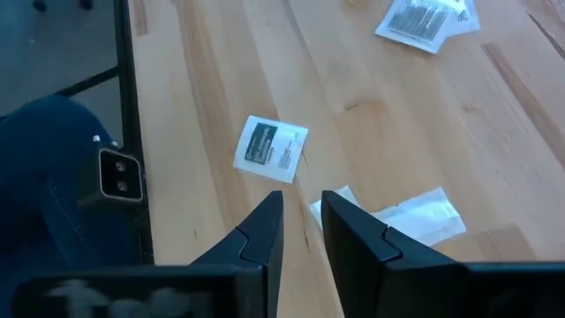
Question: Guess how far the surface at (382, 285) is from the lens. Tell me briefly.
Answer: Depth: 6.1 centimetres.

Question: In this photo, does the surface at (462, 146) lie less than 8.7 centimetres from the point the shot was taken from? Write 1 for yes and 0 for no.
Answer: 0

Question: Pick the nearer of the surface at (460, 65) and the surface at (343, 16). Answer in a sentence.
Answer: The nearer one is the surface at (460, 65).

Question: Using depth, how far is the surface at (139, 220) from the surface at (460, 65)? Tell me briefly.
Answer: approx 30.6 centimetres

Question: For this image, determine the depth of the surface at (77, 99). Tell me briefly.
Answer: Maybe 153.0 centimetres.

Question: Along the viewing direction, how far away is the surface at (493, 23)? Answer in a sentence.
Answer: The camera is 23.7 centimetres from the surface at (493, 23).

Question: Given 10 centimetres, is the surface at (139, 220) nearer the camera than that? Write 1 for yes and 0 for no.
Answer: 0

